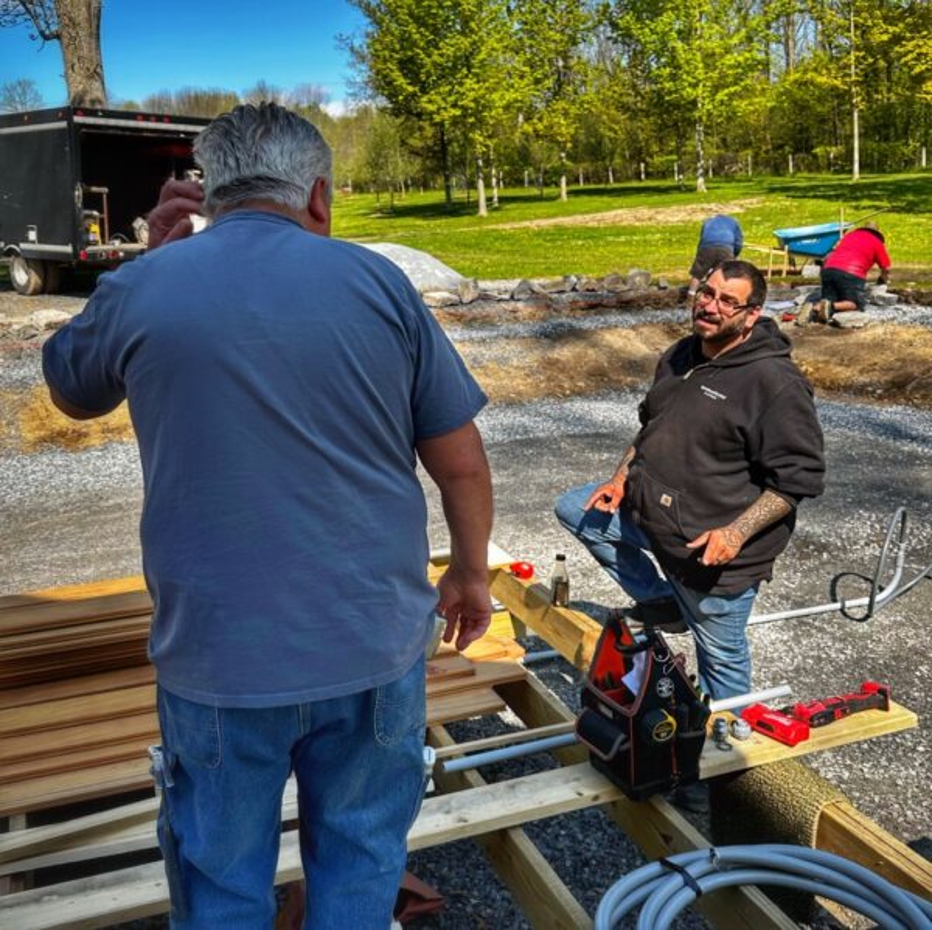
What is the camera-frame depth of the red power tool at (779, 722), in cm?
305.7
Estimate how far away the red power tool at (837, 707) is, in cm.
316.5
